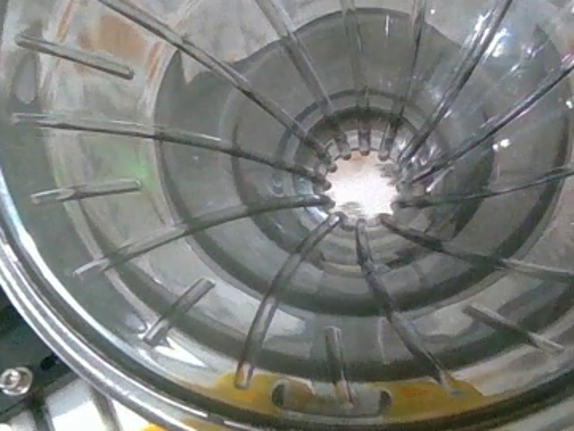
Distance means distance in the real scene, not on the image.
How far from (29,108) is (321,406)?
2.21 inches

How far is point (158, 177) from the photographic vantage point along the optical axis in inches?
4.19

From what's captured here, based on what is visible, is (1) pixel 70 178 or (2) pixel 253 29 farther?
(2) pixel 253 29

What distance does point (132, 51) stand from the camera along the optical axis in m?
0.10

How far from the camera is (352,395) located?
74mm

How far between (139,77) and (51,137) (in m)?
0.02

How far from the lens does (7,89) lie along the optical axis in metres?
0.08

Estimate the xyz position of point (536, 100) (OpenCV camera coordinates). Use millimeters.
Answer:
(45, -21, 108)

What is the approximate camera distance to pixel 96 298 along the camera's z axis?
0.08 metres

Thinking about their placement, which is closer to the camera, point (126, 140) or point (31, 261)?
point (31, 261)

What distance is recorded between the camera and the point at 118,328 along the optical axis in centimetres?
7.6

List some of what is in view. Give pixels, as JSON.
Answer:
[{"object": "clear dripper", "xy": [358, 113]}]

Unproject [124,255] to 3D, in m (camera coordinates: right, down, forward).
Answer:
(-0.023, 0.006, 0.092)

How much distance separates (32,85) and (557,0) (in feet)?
0.27

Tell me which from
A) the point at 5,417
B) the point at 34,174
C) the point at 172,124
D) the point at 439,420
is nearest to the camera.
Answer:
the point at 439,420

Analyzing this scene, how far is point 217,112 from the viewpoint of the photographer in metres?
0.12

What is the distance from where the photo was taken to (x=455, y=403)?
0.07 meters
